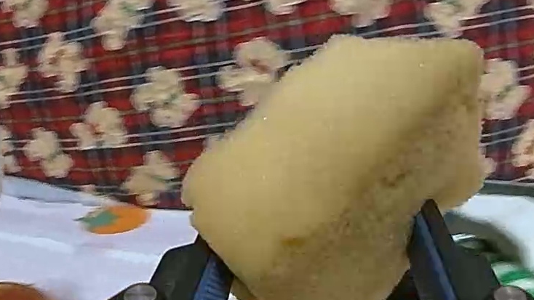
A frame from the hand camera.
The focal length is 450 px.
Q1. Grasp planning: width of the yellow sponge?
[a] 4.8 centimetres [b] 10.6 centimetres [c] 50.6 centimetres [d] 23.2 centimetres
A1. a

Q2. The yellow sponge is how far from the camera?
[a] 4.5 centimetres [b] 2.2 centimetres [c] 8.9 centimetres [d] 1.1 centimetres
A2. c

